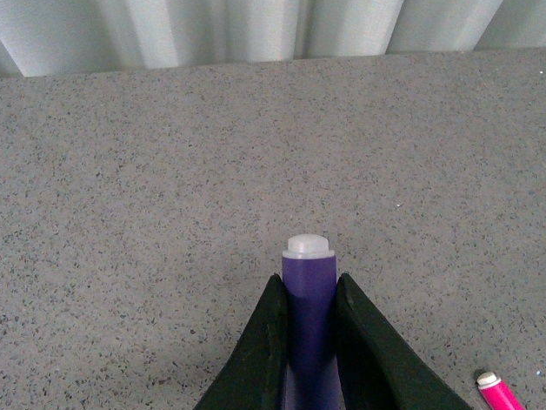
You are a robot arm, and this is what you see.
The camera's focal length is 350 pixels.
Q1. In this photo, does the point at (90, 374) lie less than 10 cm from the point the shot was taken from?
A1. no

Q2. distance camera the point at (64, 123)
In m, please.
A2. 0.334

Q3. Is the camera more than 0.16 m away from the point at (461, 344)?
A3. yes

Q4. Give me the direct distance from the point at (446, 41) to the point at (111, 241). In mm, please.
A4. 429

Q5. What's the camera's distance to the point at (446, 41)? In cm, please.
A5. 41.6

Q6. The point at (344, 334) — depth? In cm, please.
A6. 7.8

